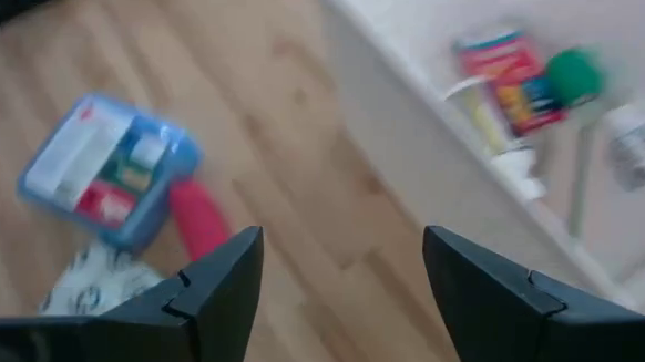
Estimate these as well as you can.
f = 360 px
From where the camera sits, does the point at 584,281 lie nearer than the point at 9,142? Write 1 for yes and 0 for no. 1
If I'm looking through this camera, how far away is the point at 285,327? Its depth is about 361 mm.
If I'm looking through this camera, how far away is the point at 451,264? 89 mm from the camera.
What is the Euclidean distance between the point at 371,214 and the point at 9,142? Somewhere around 462 mm.
